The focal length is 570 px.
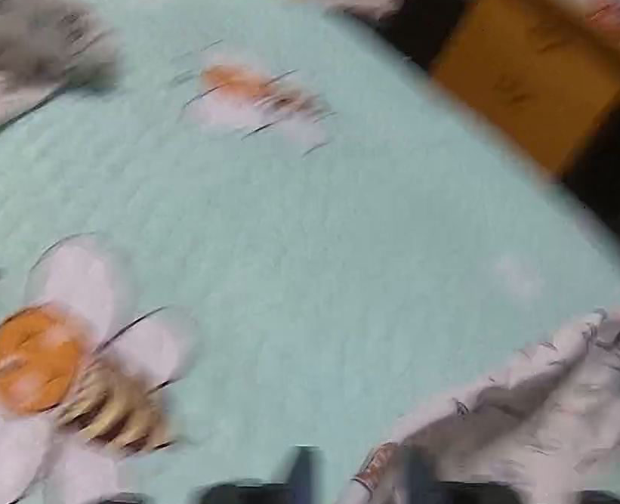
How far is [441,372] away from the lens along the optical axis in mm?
299

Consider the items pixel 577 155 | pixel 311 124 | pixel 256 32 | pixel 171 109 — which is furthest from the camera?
pixel 577 155

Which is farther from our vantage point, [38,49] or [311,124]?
[311,124]

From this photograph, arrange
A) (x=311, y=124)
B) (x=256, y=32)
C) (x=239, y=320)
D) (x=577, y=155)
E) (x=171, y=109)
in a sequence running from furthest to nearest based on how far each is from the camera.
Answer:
(x=577, y=155) > (x=256, y=32) > (x=311, y=124) > (x=171, y=109) > (x=239, y=320)

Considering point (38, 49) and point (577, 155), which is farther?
point (577, 155)

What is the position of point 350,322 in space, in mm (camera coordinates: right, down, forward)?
(21, 38, 301)

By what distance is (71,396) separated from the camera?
199 millimetres

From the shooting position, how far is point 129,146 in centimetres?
34.6

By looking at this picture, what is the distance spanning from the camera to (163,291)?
0.263 metres

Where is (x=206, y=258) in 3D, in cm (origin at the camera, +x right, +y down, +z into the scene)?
(-5.5, 0.3, 29.4)

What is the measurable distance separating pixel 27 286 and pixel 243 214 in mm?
144

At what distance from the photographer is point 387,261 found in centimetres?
36.4

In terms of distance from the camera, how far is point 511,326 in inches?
14.42

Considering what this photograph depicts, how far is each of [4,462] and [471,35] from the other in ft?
4.415

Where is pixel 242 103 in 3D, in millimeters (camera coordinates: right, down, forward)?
(-57, -124, 459)

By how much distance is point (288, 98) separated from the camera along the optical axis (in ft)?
1.653

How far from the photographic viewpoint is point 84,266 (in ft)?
0.832

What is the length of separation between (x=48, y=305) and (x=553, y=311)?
0.356 meters

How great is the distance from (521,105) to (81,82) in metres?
1.073

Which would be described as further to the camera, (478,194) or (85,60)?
(478,194)

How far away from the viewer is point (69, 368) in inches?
8.20

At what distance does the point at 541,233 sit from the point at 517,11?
907 millimetres

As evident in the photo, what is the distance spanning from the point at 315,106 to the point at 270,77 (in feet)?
0.193
